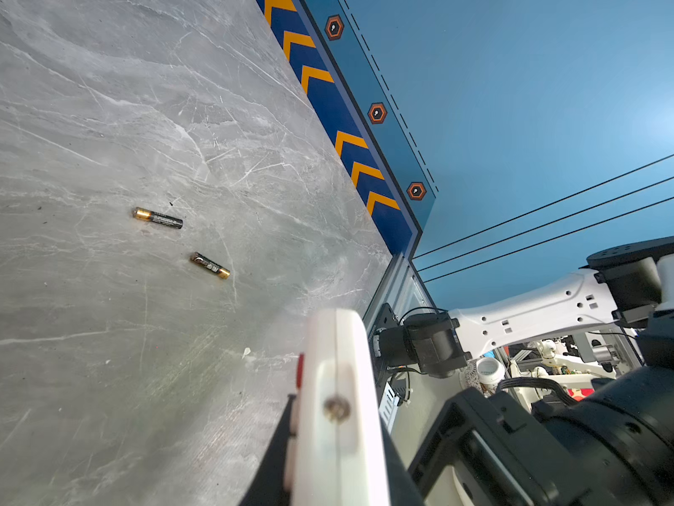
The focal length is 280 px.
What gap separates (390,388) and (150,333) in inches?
15.99

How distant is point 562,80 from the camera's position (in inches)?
20.47

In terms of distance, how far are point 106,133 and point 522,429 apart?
0.39m

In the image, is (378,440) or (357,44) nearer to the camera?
(378,440)

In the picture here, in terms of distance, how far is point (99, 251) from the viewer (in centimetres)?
23.8

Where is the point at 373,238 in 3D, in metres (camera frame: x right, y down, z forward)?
(0.083, -0.031, 0.669)

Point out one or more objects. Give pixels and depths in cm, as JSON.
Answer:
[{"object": "grey table", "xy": [67, 328], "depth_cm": 20.8}, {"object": "chevron wall strip", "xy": [347, 144], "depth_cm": 72.1}]

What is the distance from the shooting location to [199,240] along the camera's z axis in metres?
0.32

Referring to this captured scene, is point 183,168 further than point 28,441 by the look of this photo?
Yes

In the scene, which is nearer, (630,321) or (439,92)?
(630,321)

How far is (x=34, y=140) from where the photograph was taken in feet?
0.74

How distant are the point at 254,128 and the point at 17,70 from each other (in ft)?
0.87

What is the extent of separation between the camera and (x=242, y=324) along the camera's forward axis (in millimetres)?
324

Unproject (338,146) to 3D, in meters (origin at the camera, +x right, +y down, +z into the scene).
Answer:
(0.002, -0.257, 0.731)

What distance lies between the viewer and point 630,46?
472mm

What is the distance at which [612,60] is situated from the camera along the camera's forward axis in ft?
1.59

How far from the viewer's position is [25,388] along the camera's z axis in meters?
0.18

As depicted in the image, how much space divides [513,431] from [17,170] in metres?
0.37
